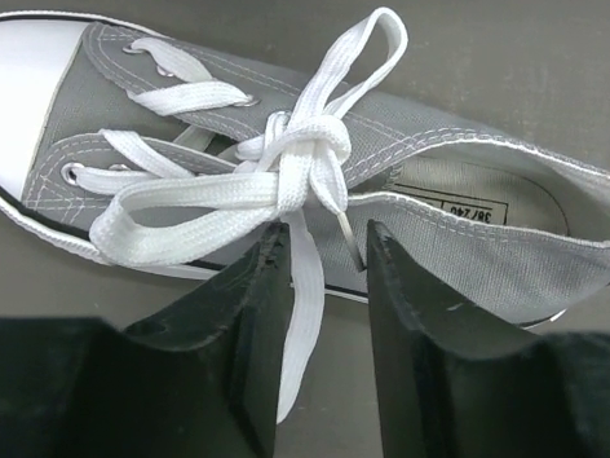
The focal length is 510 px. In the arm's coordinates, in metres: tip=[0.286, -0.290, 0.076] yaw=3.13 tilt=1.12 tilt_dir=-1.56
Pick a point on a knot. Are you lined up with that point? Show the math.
Knot: pixel (305, 150)
Spot straight below the gripper: (329, 241)
Error right in the picture ≈ -0.005 m
Error up in the picture ≈ 0.022 m
Picture right, in the arm's axes = (cos(yaw), sin(yaw)) = (cos(3.13), sin(3.13)) = (-1.000, 0.012)
Picture up, in the arm's axes = (-sin(yaw), cos(yaw)) = (-0.012, -1.000)
Move = error right × picture right + error up × picture up = -0.005 × (-1.000, 0.012) + 0.022 × (-0.012, -1.000) = (0.005, -0.022) m
Target = tip + move = (0.286, -0.290) + (0.005, -0.022) = (0.291, -0.312) m
Length of the move = √(0.005² + (-0.022)²) = 0.023 m
Lined up (within 0.02 m)? 0.023 ≥ 0.02, so no
